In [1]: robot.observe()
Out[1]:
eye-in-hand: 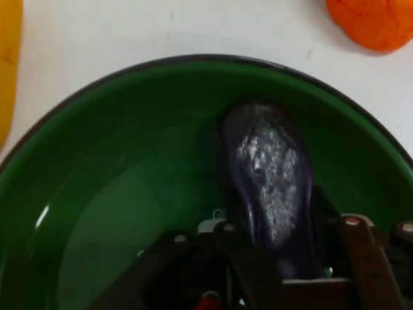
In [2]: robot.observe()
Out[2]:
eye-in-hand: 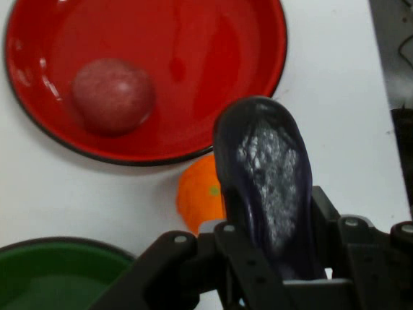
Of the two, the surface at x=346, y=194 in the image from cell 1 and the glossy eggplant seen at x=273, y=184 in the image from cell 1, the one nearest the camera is the glossy eggplant seen at x=273, y=184 in the image from cell 1.
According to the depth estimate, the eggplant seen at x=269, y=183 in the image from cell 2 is 0.175 m from the camera.
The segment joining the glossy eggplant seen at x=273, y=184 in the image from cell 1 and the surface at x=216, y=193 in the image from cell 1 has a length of 0.053 m.
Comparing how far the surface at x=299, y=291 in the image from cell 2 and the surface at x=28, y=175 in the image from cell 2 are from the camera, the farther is the surface at x=28, y=175 in the image from cell 2.
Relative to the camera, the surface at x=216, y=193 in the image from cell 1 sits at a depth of 0.224 m.
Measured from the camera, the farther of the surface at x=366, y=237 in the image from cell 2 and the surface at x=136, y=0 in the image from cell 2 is the surface at x=136, y=0 in the image from cell 2.
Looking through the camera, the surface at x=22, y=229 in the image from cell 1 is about 0.211 m away.
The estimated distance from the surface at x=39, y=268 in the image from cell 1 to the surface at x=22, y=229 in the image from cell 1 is 0.020 m.
